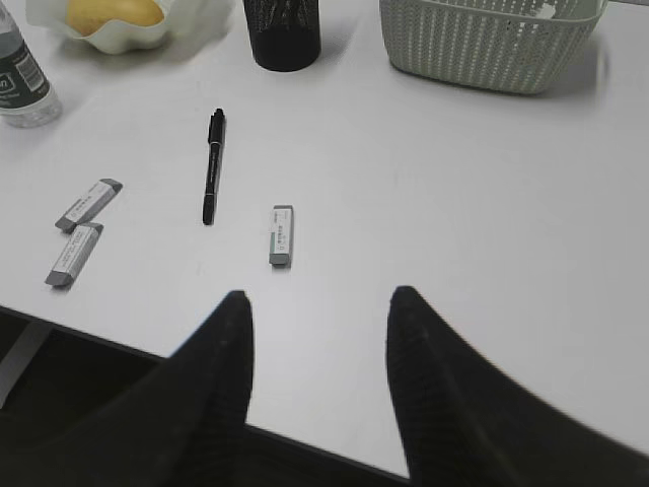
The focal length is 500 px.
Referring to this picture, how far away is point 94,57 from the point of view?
0.540 m

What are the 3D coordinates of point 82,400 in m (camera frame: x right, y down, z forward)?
(-0.489, 0.352, 1.006)

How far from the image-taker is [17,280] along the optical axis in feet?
1.253

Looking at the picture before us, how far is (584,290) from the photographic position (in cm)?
35.7

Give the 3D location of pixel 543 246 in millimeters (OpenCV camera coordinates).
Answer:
(164, 16, 381)

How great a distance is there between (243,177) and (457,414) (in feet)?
1.252

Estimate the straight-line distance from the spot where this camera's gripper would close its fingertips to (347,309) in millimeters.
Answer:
238

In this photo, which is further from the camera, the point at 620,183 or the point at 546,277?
the point at 620,183

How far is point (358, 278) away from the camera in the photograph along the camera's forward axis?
370mm

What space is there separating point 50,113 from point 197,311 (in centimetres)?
26.4

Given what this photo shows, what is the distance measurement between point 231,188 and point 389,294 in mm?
166

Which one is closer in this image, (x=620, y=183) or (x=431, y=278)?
(x=431, y=278)

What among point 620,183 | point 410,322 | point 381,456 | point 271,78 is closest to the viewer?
point 410,322

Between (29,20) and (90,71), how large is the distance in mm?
77

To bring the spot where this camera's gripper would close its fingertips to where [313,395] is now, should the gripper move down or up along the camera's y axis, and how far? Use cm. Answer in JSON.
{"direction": "down", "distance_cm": 8.4}

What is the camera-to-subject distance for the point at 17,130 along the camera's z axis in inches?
18.84

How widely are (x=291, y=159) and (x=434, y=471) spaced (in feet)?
1.241

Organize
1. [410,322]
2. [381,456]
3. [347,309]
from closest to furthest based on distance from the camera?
[410,322]
[381,456]
[347,309]

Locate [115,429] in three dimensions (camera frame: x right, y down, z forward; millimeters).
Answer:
(-28, 27, 67)

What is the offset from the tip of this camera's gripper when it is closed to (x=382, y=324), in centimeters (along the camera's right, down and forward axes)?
(4.0, 4.4, 22.6)

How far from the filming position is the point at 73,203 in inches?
16.73

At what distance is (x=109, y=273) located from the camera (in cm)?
38.2

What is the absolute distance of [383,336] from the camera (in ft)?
1.123

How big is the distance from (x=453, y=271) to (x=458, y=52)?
21.4 cm

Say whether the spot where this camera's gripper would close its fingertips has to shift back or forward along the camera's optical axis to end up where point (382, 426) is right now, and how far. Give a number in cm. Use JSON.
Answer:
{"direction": "forward", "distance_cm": 18.7}

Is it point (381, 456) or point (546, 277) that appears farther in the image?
point (546, 277)

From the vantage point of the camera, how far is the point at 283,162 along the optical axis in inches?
17.43
